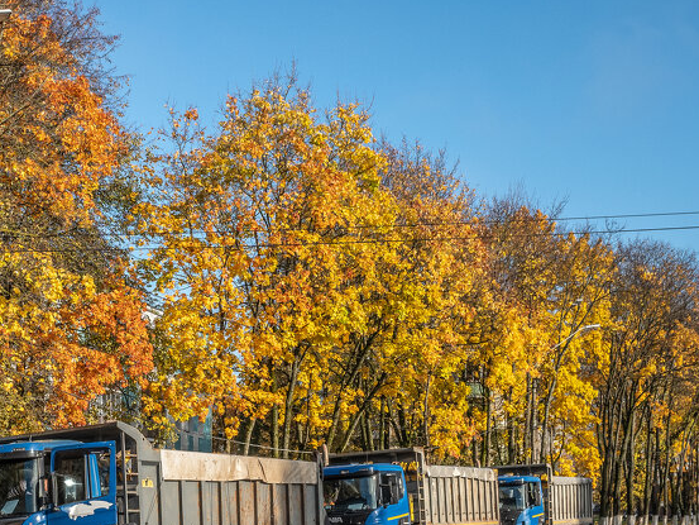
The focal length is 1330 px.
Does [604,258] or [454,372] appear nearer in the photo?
[454,372]

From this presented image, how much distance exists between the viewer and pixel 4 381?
86.9 feet

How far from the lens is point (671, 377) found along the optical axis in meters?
70.8

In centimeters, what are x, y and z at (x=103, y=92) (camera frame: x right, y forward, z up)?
(-637, 3425, 440)

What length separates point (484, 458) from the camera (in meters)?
54.6

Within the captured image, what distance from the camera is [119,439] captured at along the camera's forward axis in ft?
65.1

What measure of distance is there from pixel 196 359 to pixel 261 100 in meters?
7.78

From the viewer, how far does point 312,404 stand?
40957 mm

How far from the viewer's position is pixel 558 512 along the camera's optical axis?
42157 mm

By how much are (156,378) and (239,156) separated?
21.8 ft

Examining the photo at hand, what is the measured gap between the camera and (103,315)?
31.3 m

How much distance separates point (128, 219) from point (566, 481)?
664 inches

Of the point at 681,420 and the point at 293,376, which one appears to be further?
the point at 681,420

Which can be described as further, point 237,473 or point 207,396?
point 207,396

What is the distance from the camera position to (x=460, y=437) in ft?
154

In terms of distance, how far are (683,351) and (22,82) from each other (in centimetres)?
4598

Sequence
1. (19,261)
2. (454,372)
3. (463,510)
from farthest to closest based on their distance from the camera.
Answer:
1. (454,372)
2. (463,510)
3. (19,261)

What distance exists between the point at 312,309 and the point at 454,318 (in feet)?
33.2

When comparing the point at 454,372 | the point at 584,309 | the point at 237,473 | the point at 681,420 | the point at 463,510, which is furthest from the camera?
the point at 681,420

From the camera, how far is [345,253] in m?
37.5

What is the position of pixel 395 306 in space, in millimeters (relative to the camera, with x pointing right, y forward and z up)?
(1327, 39662, -1311)

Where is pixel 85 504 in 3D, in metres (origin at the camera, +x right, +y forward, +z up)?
(-3.83, 19.04, -3.52)

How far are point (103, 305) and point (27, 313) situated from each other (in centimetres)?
356
